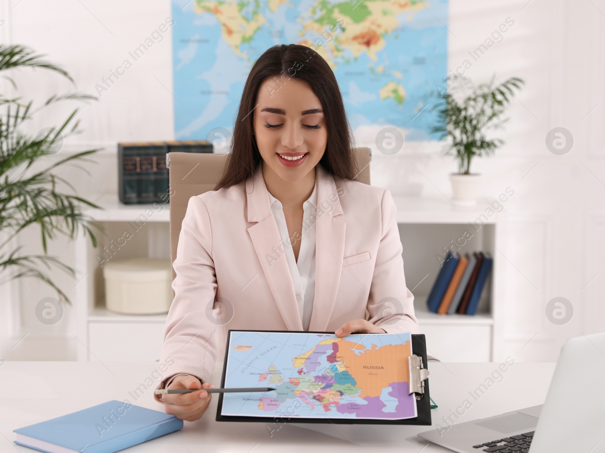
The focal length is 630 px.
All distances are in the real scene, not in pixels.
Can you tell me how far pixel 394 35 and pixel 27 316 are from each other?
2.38m

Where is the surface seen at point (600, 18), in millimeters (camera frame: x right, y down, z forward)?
(1462, -1018, 3077)

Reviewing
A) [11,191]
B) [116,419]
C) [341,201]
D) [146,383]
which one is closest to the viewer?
[116,419]

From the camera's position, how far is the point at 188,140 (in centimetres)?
317

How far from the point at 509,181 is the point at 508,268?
45 centimetres

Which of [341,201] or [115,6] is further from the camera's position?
[115,6]

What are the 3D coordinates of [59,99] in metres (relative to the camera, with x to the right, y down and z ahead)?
(-1.12, -0.59, 2.91)

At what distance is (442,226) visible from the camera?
323 centimetres

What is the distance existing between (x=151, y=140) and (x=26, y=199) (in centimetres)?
78

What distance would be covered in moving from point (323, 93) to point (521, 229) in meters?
2.01

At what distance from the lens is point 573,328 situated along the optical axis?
3303 mm

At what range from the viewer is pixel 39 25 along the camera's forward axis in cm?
310

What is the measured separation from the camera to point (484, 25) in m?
3.08

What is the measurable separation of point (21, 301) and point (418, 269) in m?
2.08

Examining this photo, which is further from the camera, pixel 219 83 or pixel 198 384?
pixel 219 83

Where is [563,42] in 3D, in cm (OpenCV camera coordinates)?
(128, -91, 309)

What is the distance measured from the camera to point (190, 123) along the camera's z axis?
3174 millimetres

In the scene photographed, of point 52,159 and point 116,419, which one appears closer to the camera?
point 116,419

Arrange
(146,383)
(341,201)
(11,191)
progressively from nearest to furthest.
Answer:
(146,383) → (341,201) → (11,191)

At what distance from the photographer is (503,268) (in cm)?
285

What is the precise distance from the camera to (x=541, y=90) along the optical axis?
3.13 m

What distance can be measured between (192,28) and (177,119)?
0.46 meters

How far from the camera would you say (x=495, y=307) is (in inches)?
113
